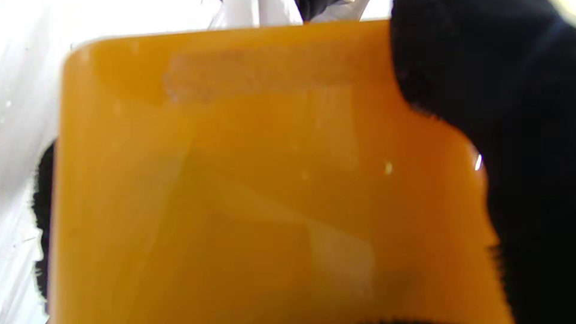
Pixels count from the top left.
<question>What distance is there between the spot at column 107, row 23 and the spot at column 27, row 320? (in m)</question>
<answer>The distance separating the spot at column 107, row 23 and the spot at column 27, row 320 is roughly 0.347 meters.</answer>
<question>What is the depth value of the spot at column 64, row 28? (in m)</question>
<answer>From the lens, the spot at column 64, row 28 is about 0.188 meters away.</answer>
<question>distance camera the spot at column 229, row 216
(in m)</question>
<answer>Measured from the camera, the spot at column 229, row 216 is 0.059 meters away.</answer>
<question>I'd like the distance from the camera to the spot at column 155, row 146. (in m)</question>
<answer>The camera sees the spot at column 155, row 146 at a depth of 0.061 meters.</answer>
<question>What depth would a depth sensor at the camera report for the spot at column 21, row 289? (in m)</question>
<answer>Relative to the camera, the spot at column 21, row 289 sits at a depth of 0.301 meters.</answer>
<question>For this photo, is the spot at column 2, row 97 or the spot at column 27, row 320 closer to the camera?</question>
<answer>Looking at the spot at column 2, row 97 and the spot at column 27, row 320, what sits nearer the lens is the spot at column 2, row 97.</answer>
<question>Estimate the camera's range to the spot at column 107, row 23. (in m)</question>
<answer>In camera coordinates, the spot at column 107, row 23 has a depth of 0.225 meters.</answer>
